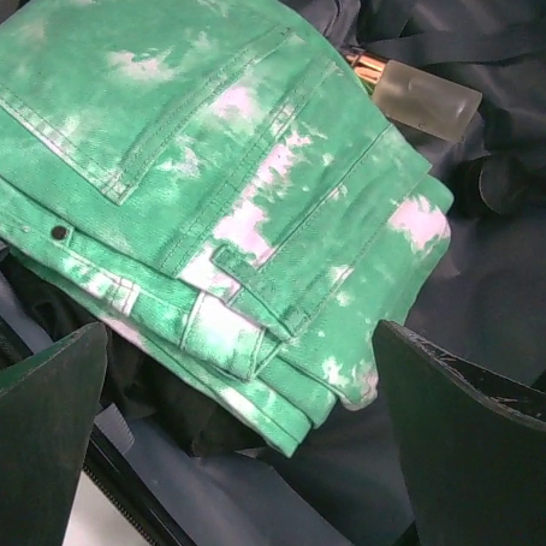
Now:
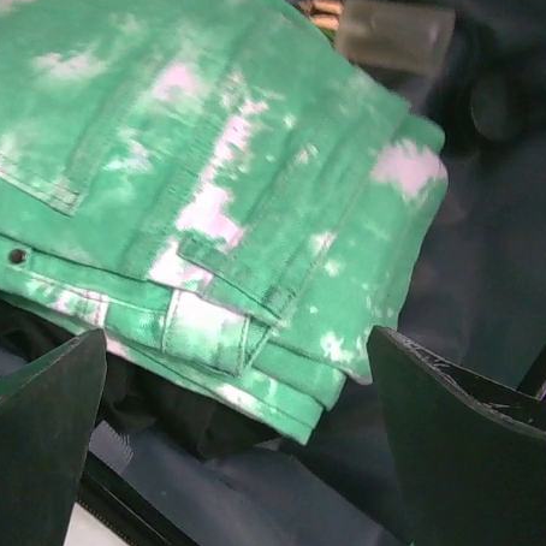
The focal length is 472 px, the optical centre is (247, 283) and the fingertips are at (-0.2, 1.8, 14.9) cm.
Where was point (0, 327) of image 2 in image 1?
[32, 297]
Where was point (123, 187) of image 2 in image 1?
[171, 188]
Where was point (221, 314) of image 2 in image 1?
[240, 323]
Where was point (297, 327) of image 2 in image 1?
[305, 347]
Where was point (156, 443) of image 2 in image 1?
[153, 434]
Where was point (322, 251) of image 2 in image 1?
[339, 282]
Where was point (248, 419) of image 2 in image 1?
[242, 424]
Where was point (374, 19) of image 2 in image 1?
[411, 84]
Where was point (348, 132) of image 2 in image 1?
[375, 180]
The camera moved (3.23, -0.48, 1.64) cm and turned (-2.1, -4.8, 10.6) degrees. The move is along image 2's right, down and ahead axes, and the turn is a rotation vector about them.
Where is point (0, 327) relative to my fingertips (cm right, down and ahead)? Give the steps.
Match in image 1: (32, 297)
Lens distortion: small
With the camera's turn undone = (32, 297) rotated by (2.1, 4.8, -10.6) degrees = (83, 314)
Shift in x = 83 - 0 = 83 px
Pixels from centre = 83 - 247 = -164 px
Depth = (focal length · move right - pixels from centre · move ahead) / shift = (472 · 3.23 - (-164) · 1.64) / 83 = (1524.56 - (-268.96)) / 83 = 1793.52 / 83 = 21.6 cm
Right of the camera = (x - centre x) · depth / focal length = (0 - 247) · 21.6 / 472 = -11.3 cm
Down from the camera = (y - centre y) · depth / focal length = (327 - 283) · 21.6 / 472 = 2.0 cm
From the fingertips = (right, down, depth) - fingertips = (-11.3, 2.0, 21.6) - (-0.2, 1.8, 14.9) = (-11.1, 0.2, 6.7) cm
Is that point where the fingertips would close? no
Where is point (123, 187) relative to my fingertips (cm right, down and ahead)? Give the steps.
Match in image 1: (171, 188)
Lens distortion: small
With the camera's turn undone = (171, 188) rotated by (2.1, 4.8, -10.6) degrees = (193, 183)
Shift in x = 193 - 123 = 70 px
Pixels from centre = 193 - 247 = -54 px
Depth = (focal length · move right - pixels from centre · move ahead) / shift = (472 · 3.23 - (-54) · 1.64) / 70 = (1524.56 - (-88.56)) / 70 = 1613.12 / 70 = 23.0 cm
Right of the camera = (x - centre x) · depth / focal length = (123 - 247) · 23.0 / 472 = -6.0 cm
Down from the camera = (y - centre y) · depth / focal length = (187 - 283) · 23.0 / 472 = -4.7 cm
From the fingertips = (right, down, depth) - fingertips = (-6.0, -4.7, 23.0) - (-0.2, 1.8, 14.9) = (-5.8, -6.5, 8.1) cm
Is that point where the fingertips would close? no
